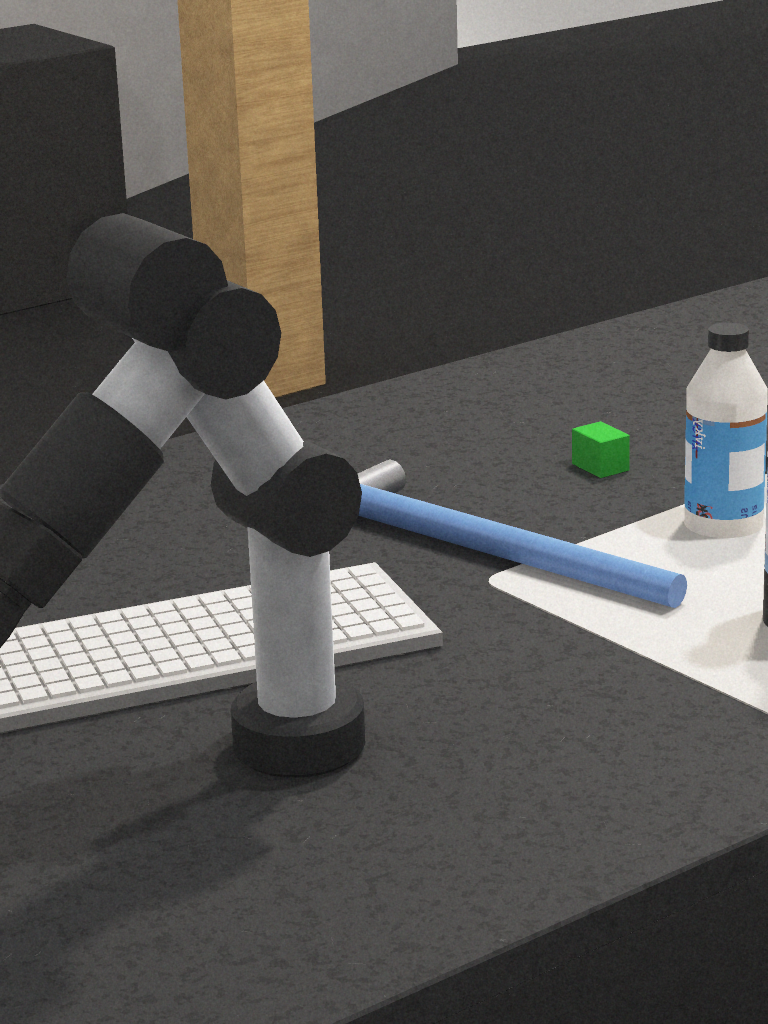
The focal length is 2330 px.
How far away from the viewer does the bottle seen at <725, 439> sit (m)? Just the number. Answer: 1.74
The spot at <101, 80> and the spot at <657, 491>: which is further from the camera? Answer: spot at <101, 80>
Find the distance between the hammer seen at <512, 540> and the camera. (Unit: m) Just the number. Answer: 1.72
